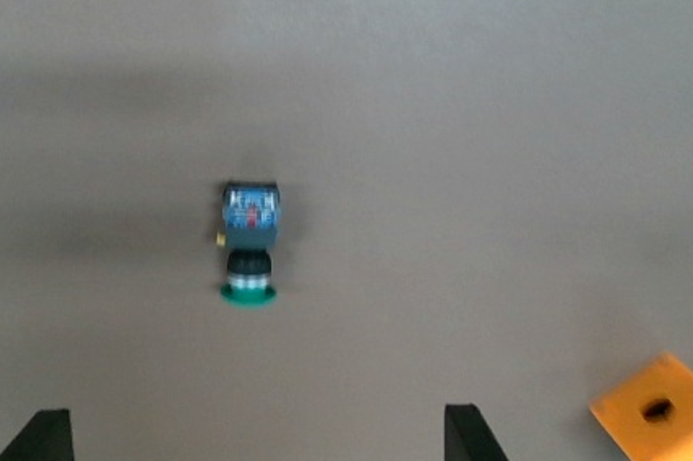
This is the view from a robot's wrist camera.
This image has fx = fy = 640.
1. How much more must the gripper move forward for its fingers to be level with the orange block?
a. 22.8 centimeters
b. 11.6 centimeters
a
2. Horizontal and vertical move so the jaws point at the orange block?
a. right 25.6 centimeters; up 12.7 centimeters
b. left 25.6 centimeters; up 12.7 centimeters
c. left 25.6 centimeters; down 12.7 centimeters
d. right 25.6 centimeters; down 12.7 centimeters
d
